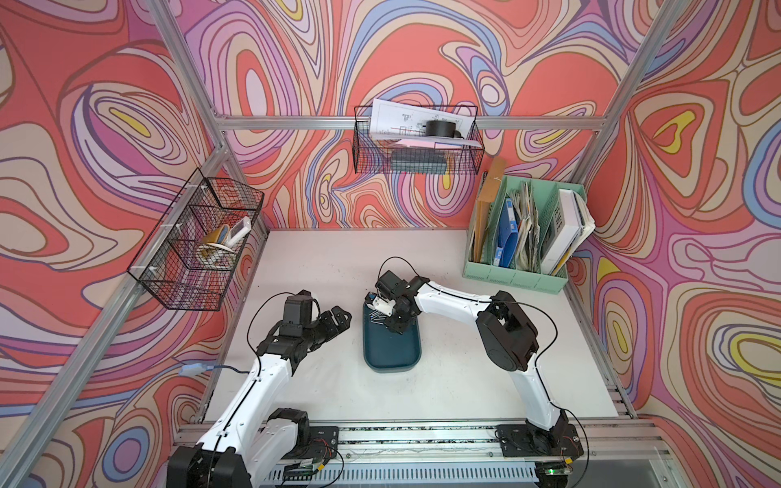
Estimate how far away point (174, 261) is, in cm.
71.7
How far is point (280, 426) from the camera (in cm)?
61.8
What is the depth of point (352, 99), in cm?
88.6
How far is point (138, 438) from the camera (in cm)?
64.7
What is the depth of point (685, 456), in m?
0.698
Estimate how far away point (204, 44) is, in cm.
76.5
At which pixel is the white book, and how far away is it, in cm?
(574, 220), 88.4 cm
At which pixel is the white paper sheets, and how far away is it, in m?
(389, 120), 0.874 m
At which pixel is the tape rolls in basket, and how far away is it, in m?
(225, 236), 0.769 m
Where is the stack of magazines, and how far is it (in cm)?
(529, 245), 95.0 cm
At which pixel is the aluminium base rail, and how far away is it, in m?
(404, 453), 0.739 m
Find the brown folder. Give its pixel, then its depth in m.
(491, 185), 0.879 m
